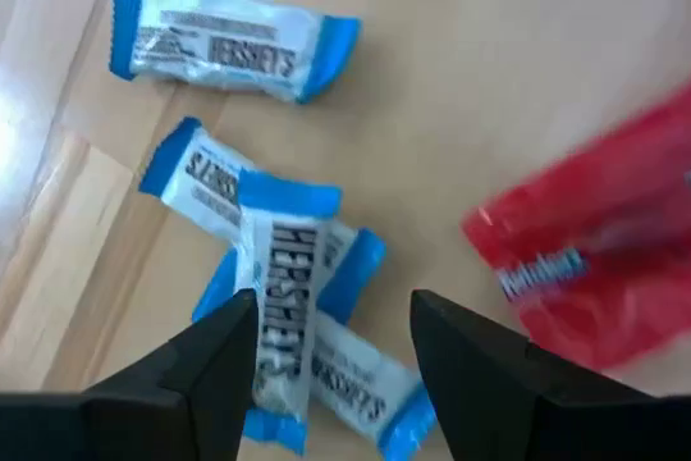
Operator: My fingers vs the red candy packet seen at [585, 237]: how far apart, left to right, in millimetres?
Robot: 76 millimetres right
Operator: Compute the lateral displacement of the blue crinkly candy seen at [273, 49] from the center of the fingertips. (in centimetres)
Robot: 1.8 centimetres left
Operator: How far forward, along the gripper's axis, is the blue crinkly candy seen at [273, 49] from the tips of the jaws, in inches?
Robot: 2.1 inches
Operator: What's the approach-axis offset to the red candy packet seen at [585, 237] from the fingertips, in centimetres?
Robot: 1.9 centimetres
